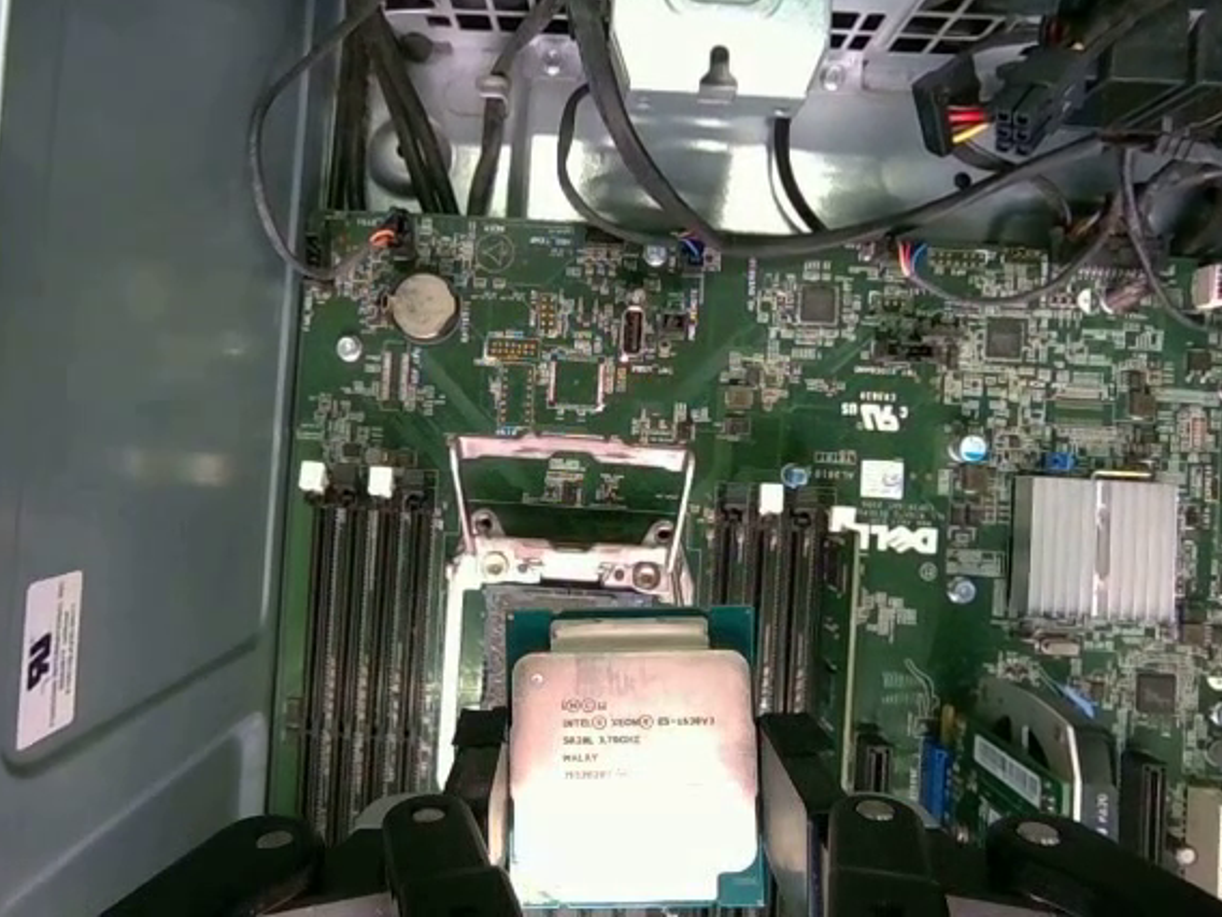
The estimated width of the finned heatsink is 4.6 cm.
A string stretched from the finned heatsink at pixel (1093, 549) to the cpu cover at pixel (573, 472) would measure 15.6 cm.
